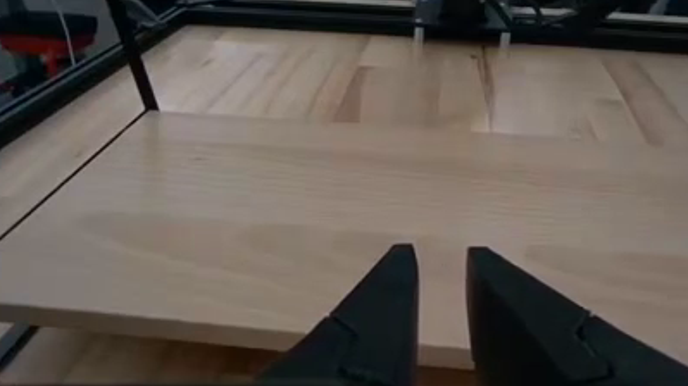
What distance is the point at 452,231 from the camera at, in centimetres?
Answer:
28.6
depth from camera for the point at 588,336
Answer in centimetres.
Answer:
6.6
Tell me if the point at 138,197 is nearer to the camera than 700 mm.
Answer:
yep
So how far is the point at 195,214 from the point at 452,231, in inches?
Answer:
5.4
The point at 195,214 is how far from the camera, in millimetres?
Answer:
306
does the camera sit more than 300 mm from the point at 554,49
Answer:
yep
